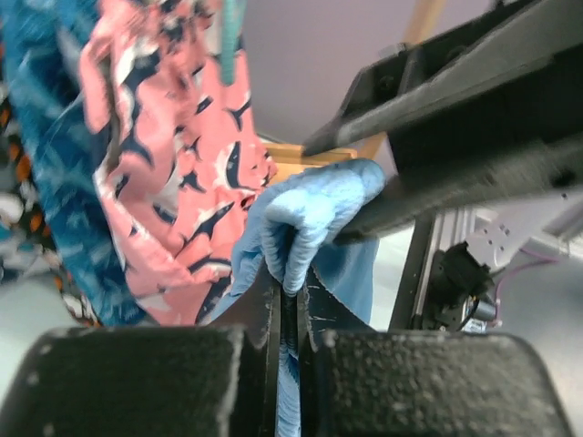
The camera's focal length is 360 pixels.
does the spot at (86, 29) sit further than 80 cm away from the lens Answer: No
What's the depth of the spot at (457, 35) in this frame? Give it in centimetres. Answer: About 14.0 cm.
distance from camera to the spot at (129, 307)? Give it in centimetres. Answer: 52.6 cm, roughly.
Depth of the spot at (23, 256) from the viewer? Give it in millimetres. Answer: The camera is 534 mm from the spot at (23, 256).
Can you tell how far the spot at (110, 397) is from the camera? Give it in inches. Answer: Its depth is about 1.2 in.
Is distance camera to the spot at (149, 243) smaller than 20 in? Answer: Yes
